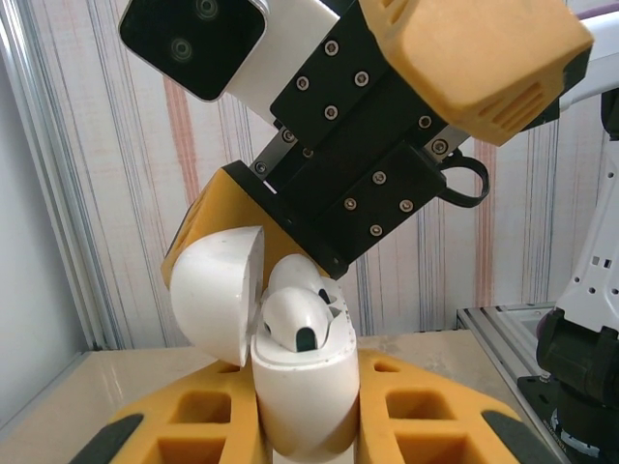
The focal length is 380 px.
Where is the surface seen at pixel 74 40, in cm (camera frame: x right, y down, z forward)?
(-39.5, -32.5, 63.9)

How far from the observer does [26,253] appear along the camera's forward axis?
27.47 inches

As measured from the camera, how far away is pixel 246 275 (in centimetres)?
7.6

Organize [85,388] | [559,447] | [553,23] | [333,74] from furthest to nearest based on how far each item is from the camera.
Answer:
[85,388] > [559,447] > [333,74] > [553,23]

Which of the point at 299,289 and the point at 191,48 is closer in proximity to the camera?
the point at 299,289

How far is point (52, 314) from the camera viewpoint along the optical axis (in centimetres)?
74.8

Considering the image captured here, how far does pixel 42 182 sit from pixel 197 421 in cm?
77.2

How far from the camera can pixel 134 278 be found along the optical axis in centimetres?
75.2

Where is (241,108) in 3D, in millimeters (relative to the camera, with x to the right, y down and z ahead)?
(-112, -211, 656)

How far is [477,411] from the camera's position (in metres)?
0.06

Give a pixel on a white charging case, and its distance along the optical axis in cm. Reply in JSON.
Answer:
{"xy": [309, 406], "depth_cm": 6.4}

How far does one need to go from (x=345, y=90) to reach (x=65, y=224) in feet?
2.42

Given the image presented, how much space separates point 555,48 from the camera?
6.3cm

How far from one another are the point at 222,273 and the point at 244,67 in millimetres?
102

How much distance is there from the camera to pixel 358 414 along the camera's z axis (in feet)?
0.23

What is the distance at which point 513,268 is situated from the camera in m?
0.70

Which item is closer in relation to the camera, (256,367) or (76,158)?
(256,367)
